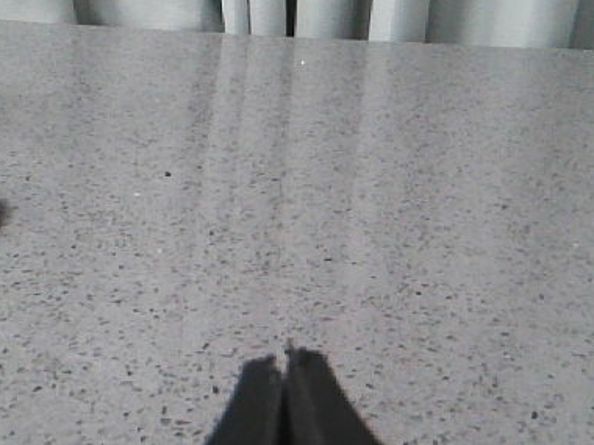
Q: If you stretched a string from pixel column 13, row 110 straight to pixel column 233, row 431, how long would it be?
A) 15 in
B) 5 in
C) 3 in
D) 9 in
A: A) 15 in
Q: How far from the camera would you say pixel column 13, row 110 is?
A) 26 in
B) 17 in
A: B) 17 in
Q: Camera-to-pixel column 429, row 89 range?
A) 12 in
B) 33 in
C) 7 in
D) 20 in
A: D) 20 in
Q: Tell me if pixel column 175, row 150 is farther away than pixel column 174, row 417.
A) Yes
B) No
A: A) Yes
